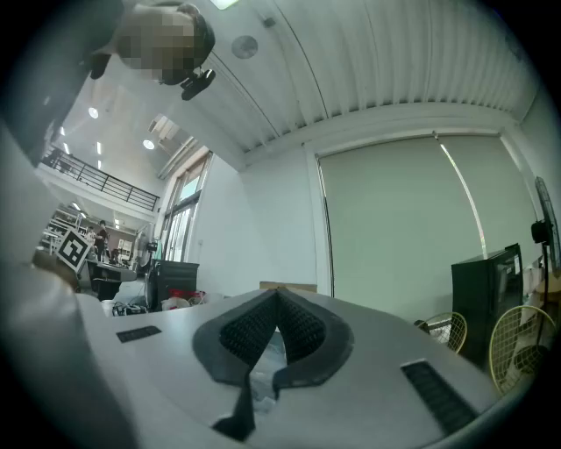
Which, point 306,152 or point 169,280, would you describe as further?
point 306,152

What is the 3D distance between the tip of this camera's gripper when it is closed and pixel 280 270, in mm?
1270

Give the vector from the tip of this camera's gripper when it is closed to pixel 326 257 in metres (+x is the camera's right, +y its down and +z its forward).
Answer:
(0.442, 0.273, 1.003)

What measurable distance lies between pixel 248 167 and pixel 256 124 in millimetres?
694

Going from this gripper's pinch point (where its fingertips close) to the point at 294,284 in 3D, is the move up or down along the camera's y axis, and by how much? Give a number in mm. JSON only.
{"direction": "down", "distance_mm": 553}

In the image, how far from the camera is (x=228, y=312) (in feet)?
0.227

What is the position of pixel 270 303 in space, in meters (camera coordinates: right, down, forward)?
(-0.006, 0.066, 0.095)

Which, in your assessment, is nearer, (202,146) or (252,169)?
(252,169)

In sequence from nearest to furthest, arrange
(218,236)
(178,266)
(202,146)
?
(178,266), (218,236), (202,146)

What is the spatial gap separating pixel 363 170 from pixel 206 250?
2.509m

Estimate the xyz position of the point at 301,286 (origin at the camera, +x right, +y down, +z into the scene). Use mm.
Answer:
(224, 603, 1128)

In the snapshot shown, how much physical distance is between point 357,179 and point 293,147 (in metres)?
0.976

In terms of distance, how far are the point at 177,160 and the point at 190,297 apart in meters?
5.212

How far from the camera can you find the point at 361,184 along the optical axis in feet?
4.341

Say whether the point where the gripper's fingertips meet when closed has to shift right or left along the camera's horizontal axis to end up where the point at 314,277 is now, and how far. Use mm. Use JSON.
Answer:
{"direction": "right", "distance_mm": 341}

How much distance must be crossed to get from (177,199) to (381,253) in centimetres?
570.8

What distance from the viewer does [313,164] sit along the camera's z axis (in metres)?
1.472

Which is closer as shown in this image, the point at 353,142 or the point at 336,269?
the point at 336,269

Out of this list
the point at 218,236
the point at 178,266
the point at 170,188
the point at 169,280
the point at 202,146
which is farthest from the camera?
the point at 170,188

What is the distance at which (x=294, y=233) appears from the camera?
1354 millimetres

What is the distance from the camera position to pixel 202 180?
3.397 meters

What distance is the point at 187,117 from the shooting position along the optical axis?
116.6 cm

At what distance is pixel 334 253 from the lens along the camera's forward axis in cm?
126.8

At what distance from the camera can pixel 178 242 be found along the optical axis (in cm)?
308.9

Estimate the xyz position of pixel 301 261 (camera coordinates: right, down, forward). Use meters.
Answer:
(0.226, 0.395, 1.227)

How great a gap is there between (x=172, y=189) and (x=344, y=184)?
6.148 metres

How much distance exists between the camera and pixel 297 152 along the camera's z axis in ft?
5.503
